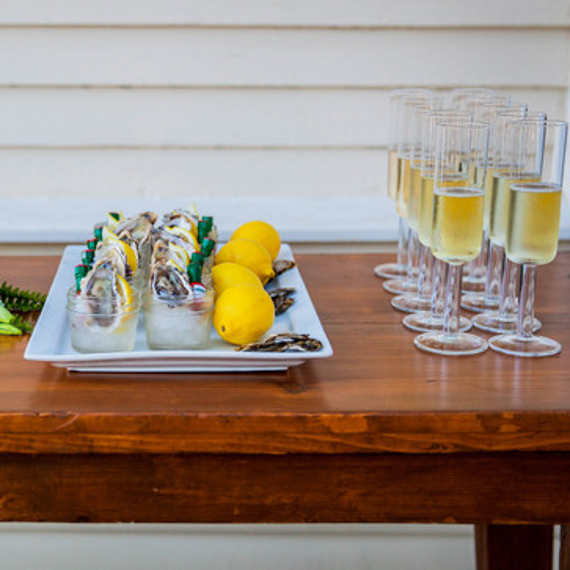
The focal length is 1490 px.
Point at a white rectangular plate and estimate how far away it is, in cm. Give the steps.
Location: (173, 361)
Edges: (32, 336), (324, 336)
Apparent size = 324 - 32 = 292 px
Real size: about 24.8 cm
Depth = focal length * real size / apparent size = 1490 * 24.8 / 292 = 126.5 cm
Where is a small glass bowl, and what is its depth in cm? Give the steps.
Location: (101, 324)
Edges: (68, 314), (135, 333)
Apparent size = sqrt((135 - 68)^2 + (333 - 314)^2) = 70 px
Real size: about 6.0 cm
Depth = focal length * real size / apparent size = 1490 * 6.0 / 70 = 127.7 cm
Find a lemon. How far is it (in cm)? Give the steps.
Location: (244, 314)
Edges: (215, 330), (270, 299)
Apparent size = sqrt((270 - 215)^2 + (330 - 299)^2) = 63 px
Real size: about 5.4 cm
Depth = focal length * real size / apparent size = 1490 * 5.4 / 63 = 127.7 cm
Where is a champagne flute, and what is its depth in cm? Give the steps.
Location: (534, 226)
Edges: (522, 355), (544, 120)
Apparent size = sqrt((544 - 522)^2 + (355 - 120)^2) = 236 px
Real size: about 20.1 cm
Depth = focal length * real size / apparent size = 1490 * 20.1 / 236 = 126.9 cm
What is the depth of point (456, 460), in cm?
119.2
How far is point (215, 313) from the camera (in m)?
1.290
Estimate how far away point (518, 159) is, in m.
1.270
